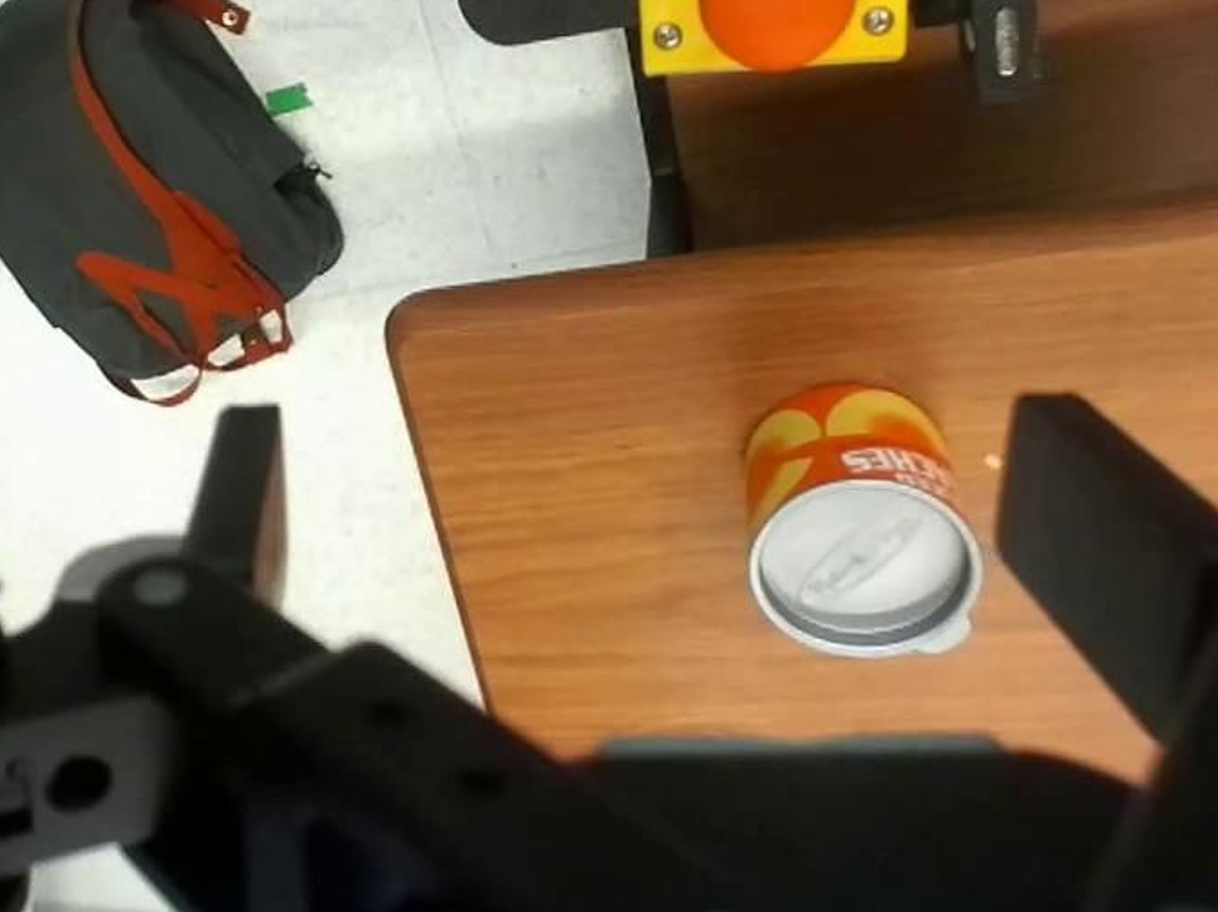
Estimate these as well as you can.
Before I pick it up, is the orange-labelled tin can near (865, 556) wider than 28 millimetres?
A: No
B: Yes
B
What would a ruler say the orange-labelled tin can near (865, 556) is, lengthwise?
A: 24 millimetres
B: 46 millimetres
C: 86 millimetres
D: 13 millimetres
C
